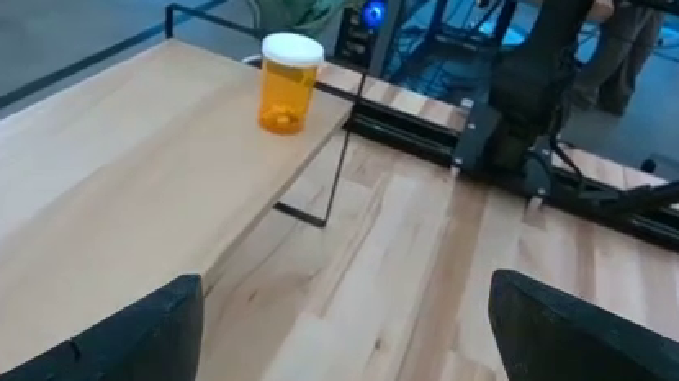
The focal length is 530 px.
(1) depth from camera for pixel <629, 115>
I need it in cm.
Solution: The range from the camera to pixel <629, 115> is 318.2 cm.
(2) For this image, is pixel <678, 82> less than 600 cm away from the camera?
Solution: Yep
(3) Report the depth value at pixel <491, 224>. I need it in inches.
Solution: Pixel <491, 224> is at a depth of 25.1 in.
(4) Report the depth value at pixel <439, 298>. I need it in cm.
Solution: Pixel <439, 298> appears at a camera distance of 51.9 cm.
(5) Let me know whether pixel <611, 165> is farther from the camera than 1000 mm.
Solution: Nope
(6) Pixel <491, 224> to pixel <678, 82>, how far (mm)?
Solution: The distance of pixel <491, 224> from pixel <678, 82> is about 3931 mm.
